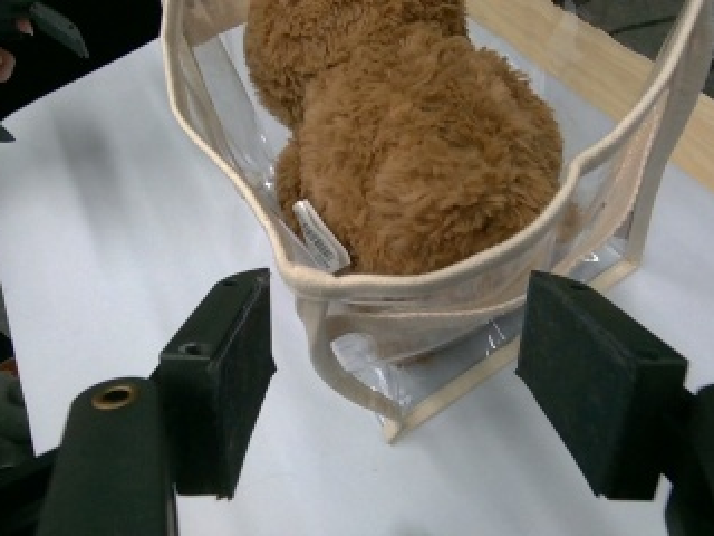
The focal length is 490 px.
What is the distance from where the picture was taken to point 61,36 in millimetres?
358

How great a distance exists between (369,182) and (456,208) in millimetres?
46

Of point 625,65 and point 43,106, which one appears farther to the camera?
point 43,106

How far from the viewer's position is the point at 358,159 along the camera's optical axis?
0.210 meters

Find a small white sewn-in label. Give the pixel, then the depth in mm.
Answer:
(320, 237), 219 mm

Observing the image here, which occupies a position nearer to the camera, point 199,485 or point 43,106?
point 199,485

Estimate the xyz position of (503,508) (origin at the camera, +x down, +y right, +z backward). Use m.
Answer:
(0.135, 0.082, -0.272)

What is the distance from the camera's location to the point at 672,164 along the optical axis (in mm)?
358

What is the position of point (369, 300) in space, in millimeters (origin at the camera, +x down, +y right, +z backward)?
(9, 3, -140)

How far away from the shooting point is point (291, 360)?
0.337m

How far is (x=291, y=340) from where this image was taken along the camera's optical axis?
0.344 meters

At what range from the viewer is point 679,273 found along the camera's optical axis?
0.318 meters

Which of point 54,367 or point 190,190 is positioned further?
point 190,190

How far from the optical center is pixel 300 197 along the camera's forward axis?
0.270m

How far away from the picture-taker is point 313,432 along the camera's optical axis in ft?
1.019

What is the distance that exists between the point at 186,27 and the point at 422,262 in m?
0.191

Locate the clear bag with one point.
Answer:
(458, 291)

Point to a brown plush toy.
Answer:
(402, 144)

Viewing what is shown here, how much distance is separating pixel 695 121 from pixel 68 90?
2.033 feet

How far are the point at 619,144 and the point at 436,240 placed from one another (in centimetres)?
6.6
